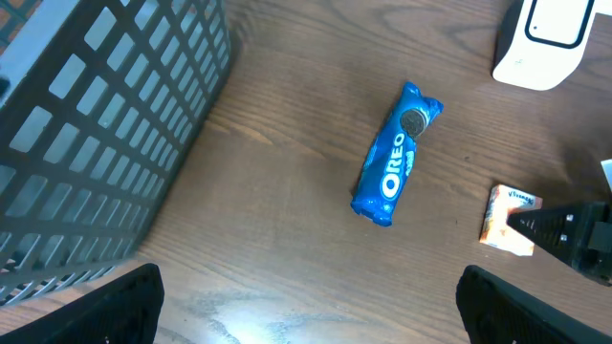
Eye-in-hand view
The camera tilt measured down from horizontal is 74 degrees.
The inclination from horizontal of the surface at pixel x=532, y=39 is 17 degrees.
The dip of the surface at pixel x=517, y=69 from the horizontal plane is 86 degrees.
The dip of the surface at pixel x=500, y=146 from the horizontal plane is 0 degrees.
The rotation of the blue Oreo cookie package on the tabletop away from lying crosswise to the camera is 62 degrees.
